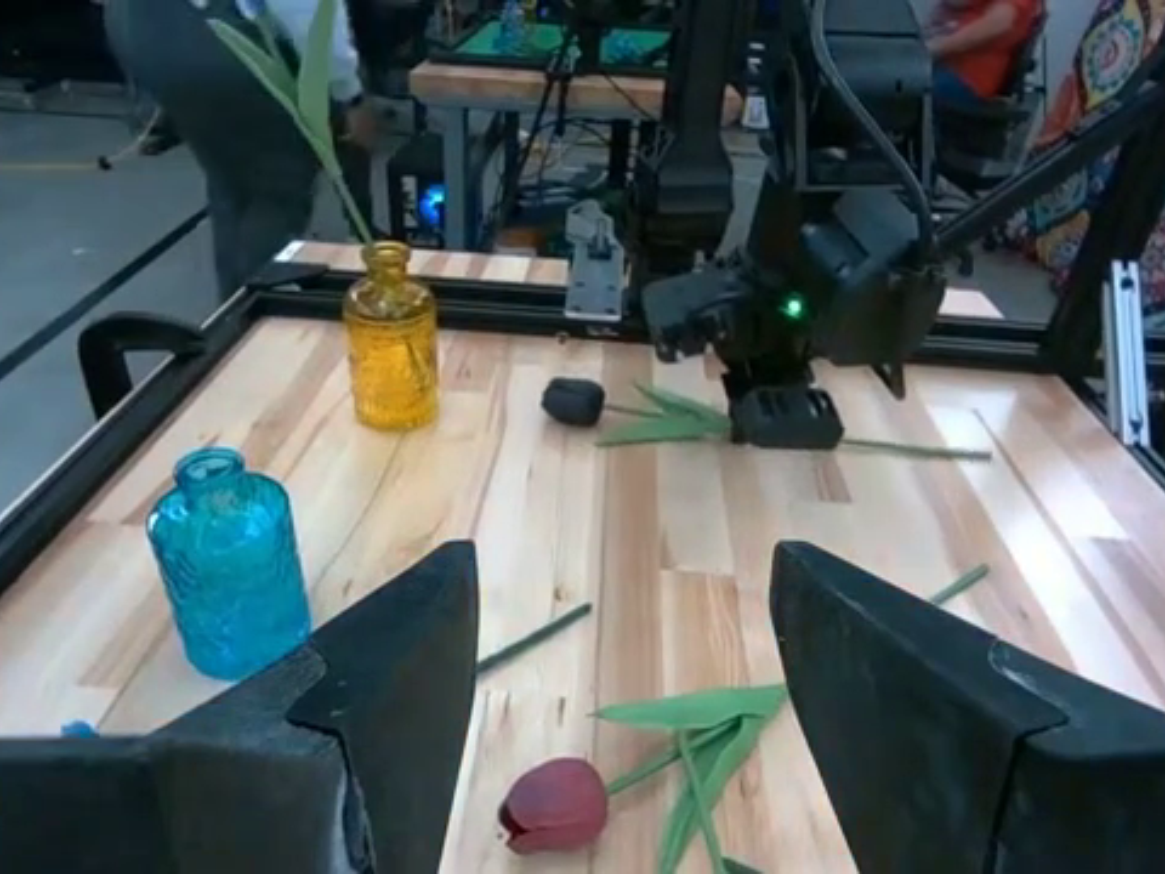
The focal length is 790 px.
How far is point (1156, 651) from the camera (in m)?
0.429
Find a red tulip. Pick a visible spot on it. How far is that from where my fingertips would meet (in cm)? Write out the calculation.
Where the fingertips would meet: at (627, 582), depth ≈ 11.0 cm
Red tulip: at (554, 812), depth ≈ 30.5 cm
Forward = object depth - fingertip depth = 30.5 - 11.0 = 19.5 cm
Right of the fingertips ≈ -1.0 cm
Down from the fingertips ≈ 12.4 cm
Total distance = sqrt(forward^2 + right^2 + down^2) = sqrt(19.5^2 + (-1.0)^2 + 12.4^2) = 23.1 cm
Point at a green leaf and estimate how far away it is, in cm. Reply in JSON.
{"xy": [705, 707], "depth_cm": 37.3}
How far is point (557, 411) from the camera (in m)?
0.591
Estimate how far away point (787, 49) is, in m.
0.413
